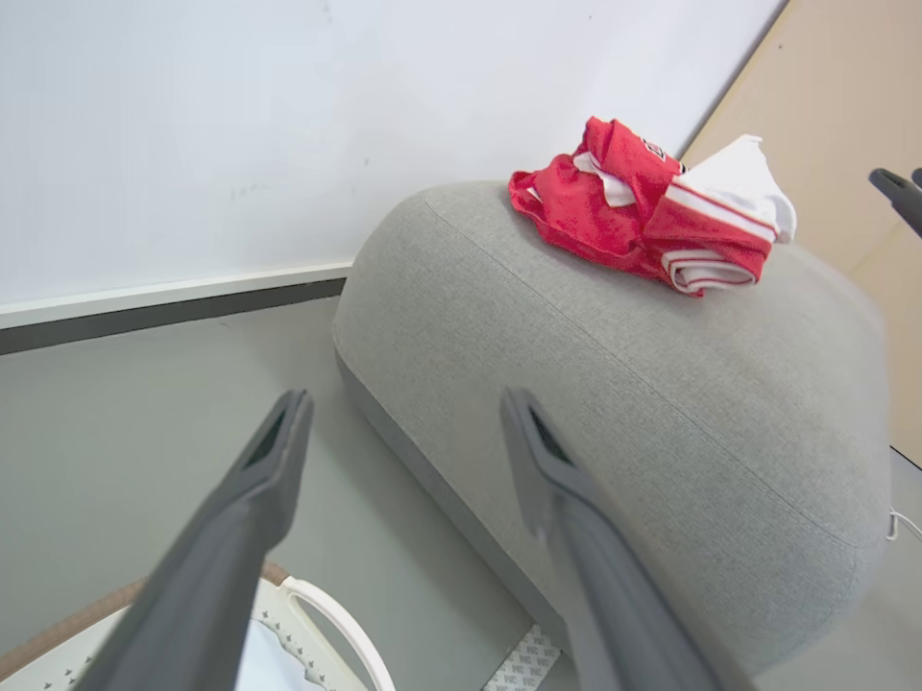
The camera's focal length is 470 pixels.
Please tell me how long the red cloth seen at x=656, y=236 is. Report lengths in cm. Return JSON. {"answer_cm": 21.2}
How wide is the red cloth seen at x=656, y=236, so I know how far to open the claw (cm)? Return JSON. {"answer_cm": 10.7}
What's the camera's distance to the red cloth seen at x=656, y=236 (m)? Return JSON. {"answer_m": 0.406}
